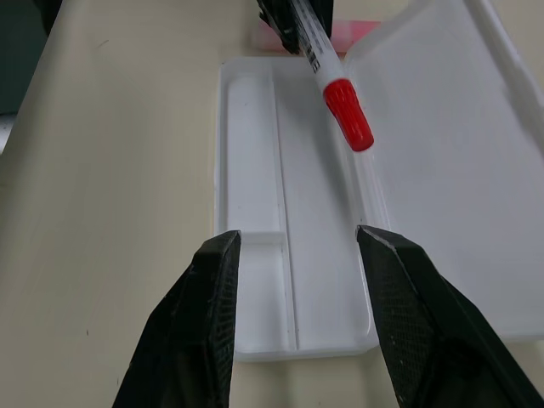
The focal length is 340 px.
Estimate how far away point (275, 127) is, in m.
0.23
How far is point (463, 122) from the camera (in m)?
0.17
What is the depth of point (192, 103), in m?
0.24
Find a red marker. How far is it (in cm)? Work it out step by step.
Location: (337, 89)
Opposite edges: (317, 80), (342, 67)
Size in the image = √((342 − 317)² + (80 − 67)²) = 28 px
Real size ≈ 1.3 cm
Depth = focal length × real size ÷ size in the image = 340 × 1.3 ÷ 28 = 15.8 cm
